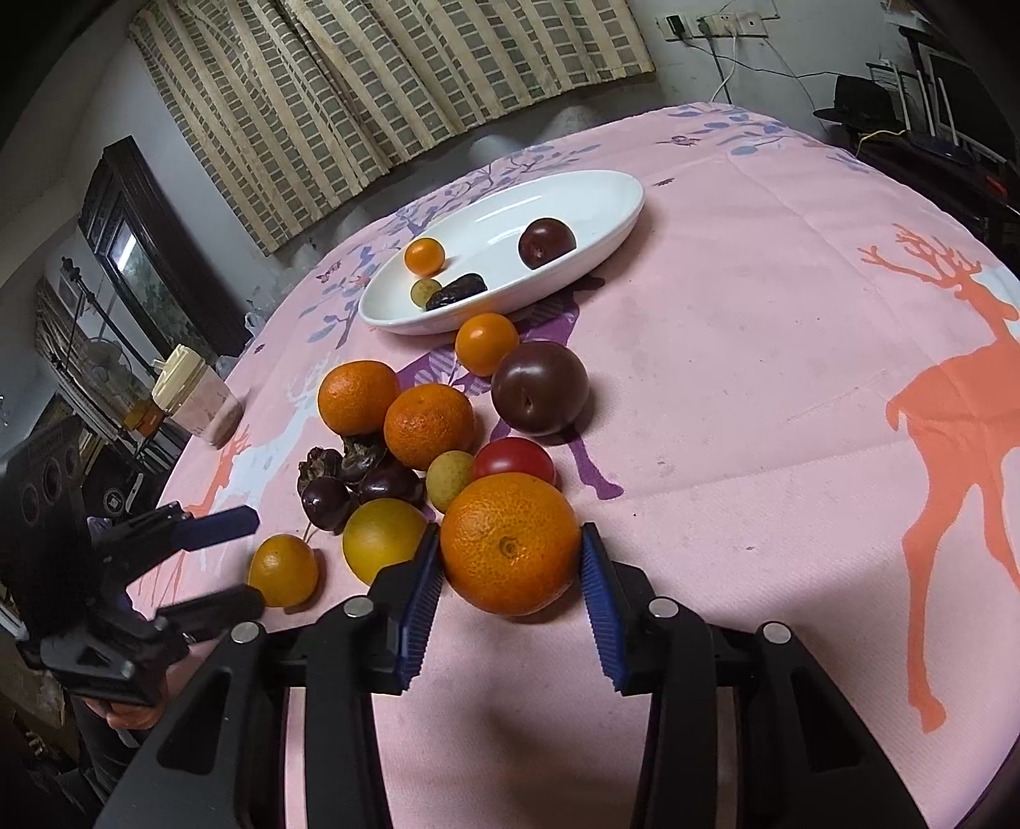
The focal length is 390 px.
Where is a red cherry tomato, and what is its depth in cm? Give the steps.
Pixel: (514, 460)
Edges: (475, 458), (553, 461)
Size in the image = √((553 - 475)² + (461 - 458)²) = 78 px
Actual size ≈ 2.9 cm
Depth = focal length · actual size / size in the image = 390 · 2.9 / 78 = 14.5 cm
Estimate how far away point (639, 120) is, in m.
0.495
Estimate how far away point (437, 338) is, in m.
0.270
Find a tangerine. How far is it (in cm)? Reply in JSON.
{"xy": [510, 542], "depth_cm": 10.3}
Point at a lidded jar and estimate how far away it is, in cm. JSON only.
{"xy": [198, 399], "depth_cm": 34.2}
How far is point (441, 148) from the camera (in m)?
0.944
